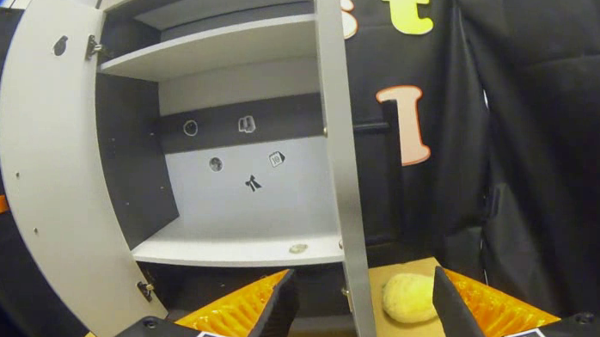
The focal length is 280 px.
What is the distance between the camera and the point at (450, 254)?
91.7 cm
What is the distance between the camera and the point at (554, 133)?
50.8 cm
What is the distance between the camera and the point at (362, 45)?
86.0 cm
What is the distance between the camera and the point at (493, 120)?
79.0 cm
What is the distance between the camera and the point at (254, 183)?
67.2 cm
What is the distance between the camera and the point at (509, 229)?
74.4 cm
